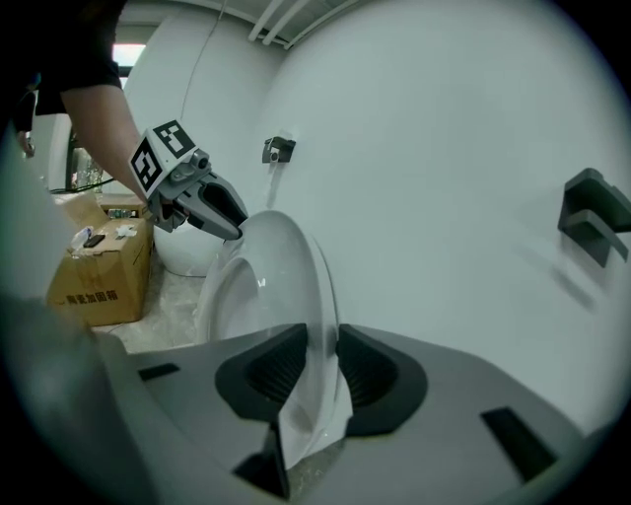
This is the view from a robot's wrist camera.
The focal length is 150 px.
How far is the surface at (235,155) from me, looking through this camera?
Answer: Around 133.5 centimeters
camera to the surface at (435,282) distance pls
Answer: Around 27.2 centimeters
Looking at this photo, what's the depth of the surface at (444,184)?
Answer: Around 25.6 centimeters
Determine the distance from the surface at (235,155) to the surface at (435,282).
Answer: Around 192.3 centimeters
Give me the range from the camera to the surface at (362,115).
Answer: Around 39.5 centimeters
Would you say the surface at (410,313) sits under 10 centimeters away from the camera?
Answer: No
